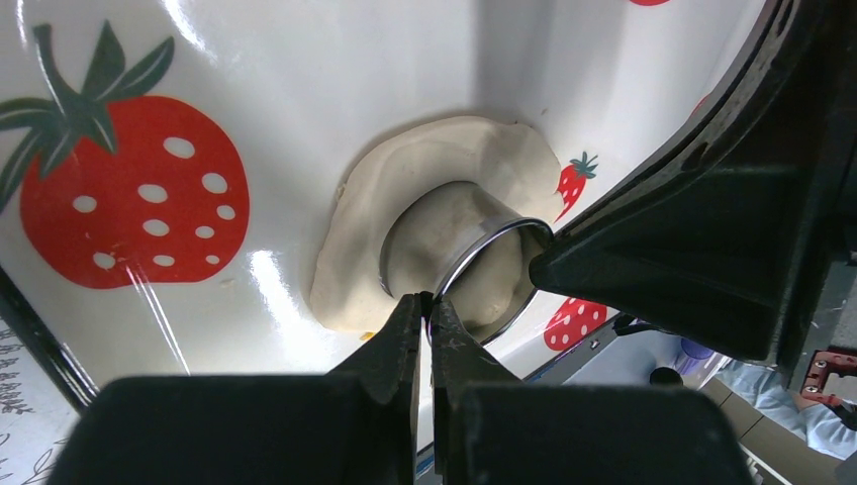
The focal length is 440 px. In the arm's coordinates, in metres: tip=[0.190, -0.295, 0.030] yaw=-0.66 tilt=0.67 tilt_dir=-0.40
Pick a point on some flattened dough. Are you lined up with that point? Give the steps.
Flattened dough: pixel (349, 253)
Where the gripper would land if lowered vertically: (397, 274)
Offset right in the picture ≈ -0.016 m
Offset up in the picture ≈ 0.018 m
Picture right, in the arm's axes = (cos(yaw), sin(yaw)) = (cos(-0.66), sin(-0.66)) = (0.790, -0.613)
Picture up, in the arm's axes = (-sin(yaw), cos(yaw)) = (0.613, 0.790)
Move = offset right × picture right + offset up × picture up = -0.016 × (0.790, -0.613) + 0.018 × (0.613, 0.790) = (-0.002, 0.024) m
Target = tip + move = (0.190, -0.295) + (-0.002, 0.024) = (0.188, -0.271) m
Distance to move = √((-0.002)² + 0.024²) = 0.024 m
Lined up (within 0.02 m)? 0.024 ≥ 0.02, so no
